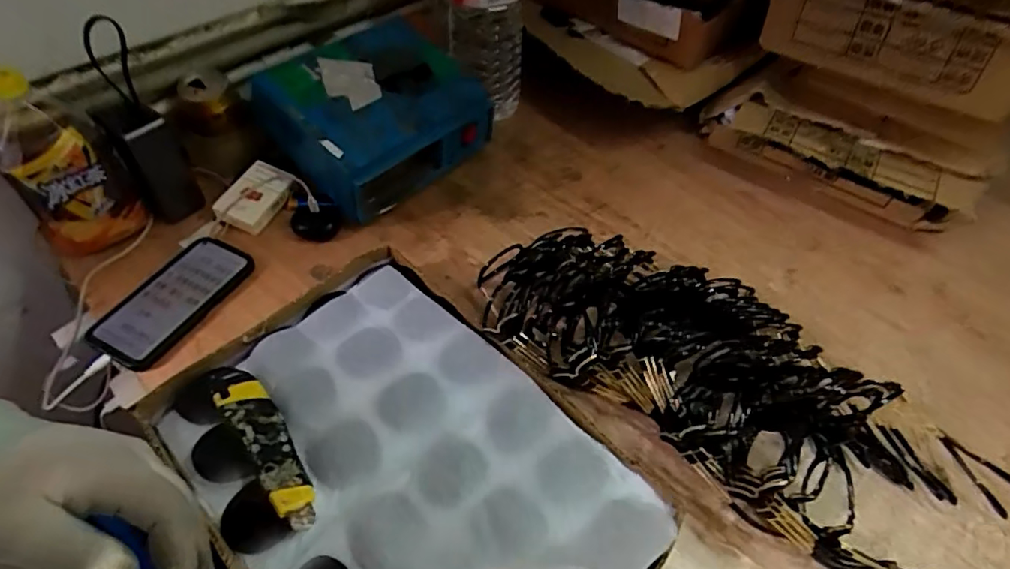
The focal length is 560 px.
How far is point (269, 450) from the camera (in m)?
0.45
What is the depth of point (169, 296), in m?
0.60
